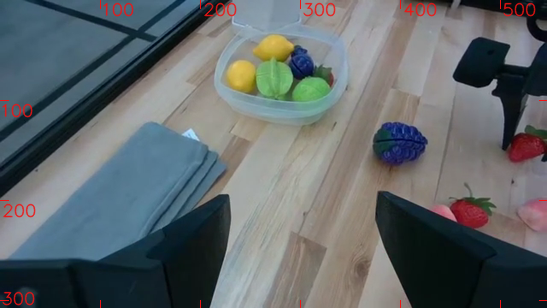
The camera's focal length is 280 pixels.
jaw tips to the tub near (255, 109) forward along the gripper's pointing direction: 9.4 in.
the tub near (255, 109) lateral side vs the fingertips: Left.
